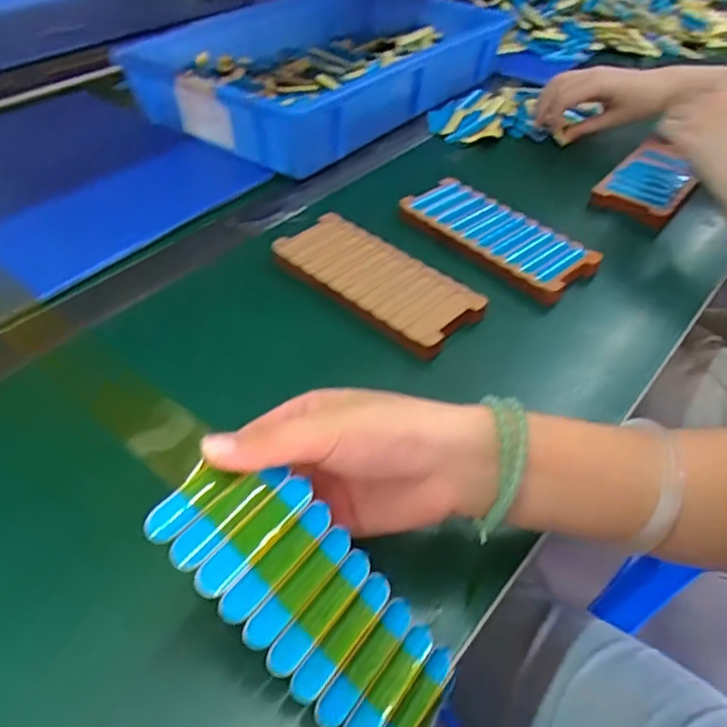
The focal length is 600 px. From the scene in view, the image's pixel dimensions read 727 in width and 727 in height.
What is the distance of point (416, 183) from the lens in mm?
723

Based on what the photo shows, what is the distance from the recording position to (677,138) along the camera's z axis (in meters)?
0.554

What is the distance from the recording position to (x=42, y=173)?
0.733 m

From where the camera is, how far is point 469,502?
29.1 centimetres

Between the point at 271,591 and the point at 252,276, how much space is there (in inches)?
11.79

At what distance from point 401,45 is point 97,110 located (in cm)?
43.0

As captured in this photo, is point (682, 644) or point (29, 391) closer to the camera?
point (29, 391)

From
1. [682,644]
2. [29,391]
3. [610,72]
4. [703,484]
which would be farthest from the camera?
[682,644]

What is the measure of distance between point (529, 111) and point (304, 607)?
0.673m

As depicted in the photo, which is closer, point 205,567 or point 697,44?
point 205,567

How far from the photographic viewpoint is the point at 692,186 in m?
0.596

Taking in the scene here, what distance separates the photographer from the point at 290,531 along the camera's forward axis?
0.269 m

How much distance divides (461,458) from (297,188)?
432 millimetres

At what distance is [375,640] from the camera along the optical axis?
0.912 feet

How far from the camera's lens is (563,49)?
907 millimetres

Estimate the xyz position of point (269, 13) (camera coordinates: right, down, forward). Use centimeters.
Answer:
(-15.8, -58.9, 101.5)

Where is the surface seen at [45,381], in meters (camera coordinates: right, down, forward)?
(-0.232, 0.013, 0.440)

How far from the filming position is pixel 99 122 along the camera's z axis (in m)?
0.725

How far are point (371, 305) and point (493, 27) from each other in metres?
0.657

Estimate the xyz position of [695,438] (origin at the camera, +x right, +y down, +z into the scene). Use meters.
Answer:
(0.181, 0.041, 0.329)

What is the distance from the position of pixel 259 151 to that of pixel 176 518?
457 millimetres

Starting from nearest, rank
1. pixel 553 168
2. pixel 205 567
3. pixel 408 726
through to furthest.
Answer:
pixel 205 567 → pixel 408 726 → pixel 553 168

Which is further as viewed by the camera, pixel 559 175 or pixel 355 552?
pixel 559 175
